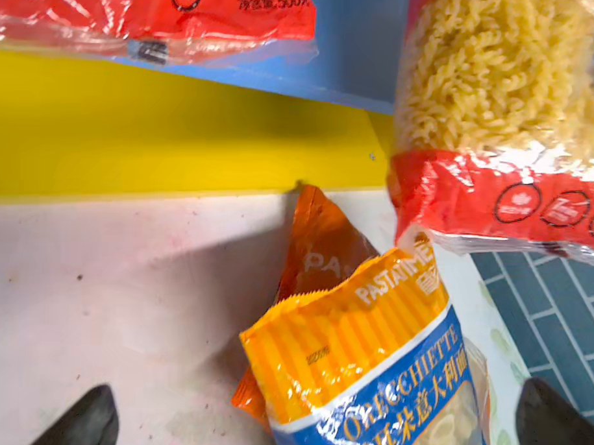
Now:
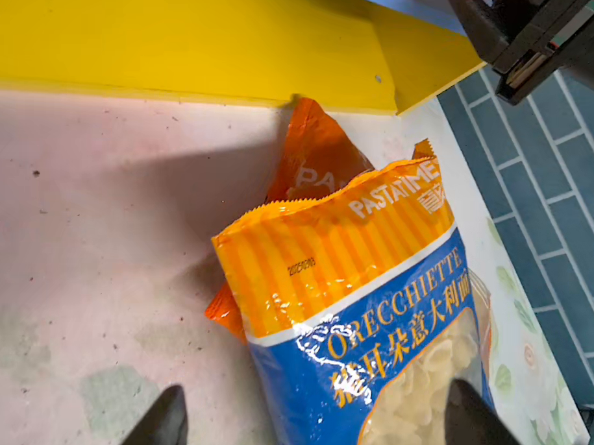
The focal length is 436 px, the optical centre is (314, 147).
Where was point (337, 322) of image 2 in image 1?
[351, 405]
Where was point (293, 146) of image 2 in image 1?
[300, 232]
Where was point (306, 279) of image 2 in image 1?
[322, 367]
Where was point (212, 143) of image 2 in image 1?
[227, 234]
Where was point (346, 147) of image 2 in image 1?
[348, 230]
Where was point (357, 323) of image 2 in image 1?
[369, 405]
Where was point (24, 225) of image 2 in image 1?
[70, 327]
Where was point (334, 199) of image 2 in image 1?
[342, 288]
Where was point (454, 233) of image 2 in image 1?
[449, 311]
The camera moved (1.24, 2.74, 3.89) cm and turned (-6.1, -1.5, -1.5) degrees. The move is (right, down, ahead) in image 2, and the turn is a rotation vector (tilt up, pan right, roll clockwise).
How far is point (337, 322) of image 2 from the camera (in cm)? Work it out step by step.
In image 1: (351, 405)
Lens distortion: small, but non-square pixels can throw off triangulation
Depth by eye ≈ 22.1 cm
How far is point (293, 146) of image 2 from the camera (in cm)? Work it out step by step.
In image 1: (300, 232)
Lens distortion: small, but non-square pixels can throw off triangulation
Depth by eye ≈ 33.4 cm
